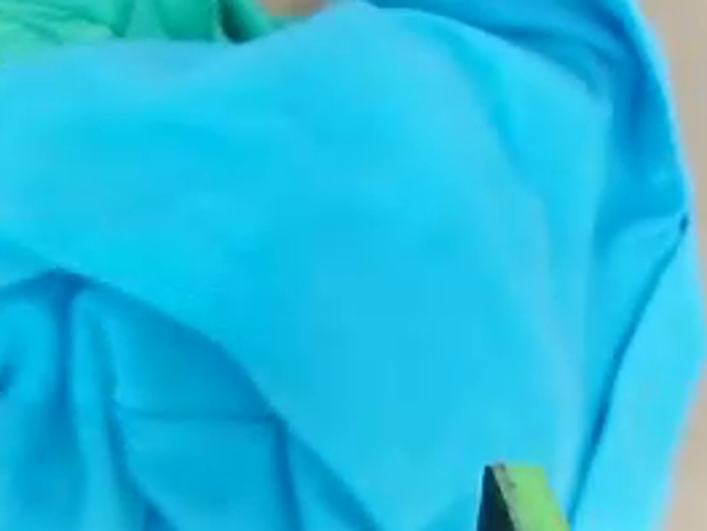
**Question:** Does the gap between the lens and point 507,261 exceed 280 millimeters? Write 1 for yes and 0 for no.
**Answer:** 0

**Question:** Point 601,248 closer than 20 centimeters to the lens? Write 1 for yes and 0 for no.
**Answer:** 0

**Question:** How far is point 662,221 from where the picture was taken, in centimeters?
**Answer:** 28.9

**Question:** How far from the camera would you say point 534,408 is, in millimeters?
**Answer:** 213

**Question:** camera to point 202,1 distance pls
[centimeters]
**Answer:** 24.1

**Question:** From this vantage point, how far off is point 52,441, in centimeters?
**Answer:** 18.1

